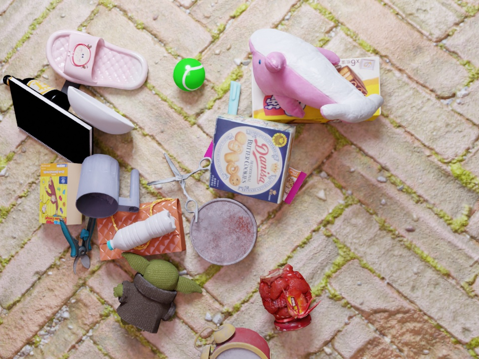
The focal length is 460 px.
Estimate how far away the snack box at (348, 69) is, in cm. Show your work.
Opposite edges: (251, 93), (380, 88)
Real size ≈ 24.4 cm
Apparent size = sqrt((380 - 251)^2 + (93 - 88)^2) = 129 px
Distance = focal length * real size / apparent size = 460 * 24.4 / 129 = 87.0 cm
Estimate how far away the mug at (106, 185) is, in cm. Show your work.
Opposite edges: (102, 154), (102, 218)
Real size ≈ 12.9 cm
Apparent size = 218 - 154 = 64 px
Distance = focal length * real size / apparent size = 460 * 12.9 / 64 = 92.7 cm
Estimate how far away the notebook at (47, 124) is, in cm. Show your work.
Opposite edges: (2, 80), (92, 139)
Real size ≈ 22.3 cm
Apparent size = sqrt((92 - 2)^2 + (139 - 80)^2) = 108 px
Distance = focal length * real size / apparent size = 460 * 22.3 / 108 = 95.0 cm
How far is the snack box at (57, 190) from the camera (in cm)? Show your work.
Opposite edges: (67, 162), (67, 225)
Real size ≈ 13.2 cm
Apparent size = 225 - 162 = 63 px
Distance = focal length * real size / apparent size = 460 * 13.2 / 63 = 96.4 cm
